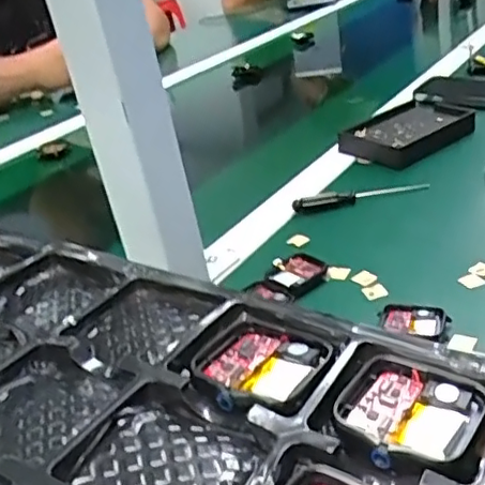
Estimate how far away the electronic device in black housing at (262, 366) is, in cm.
22.3
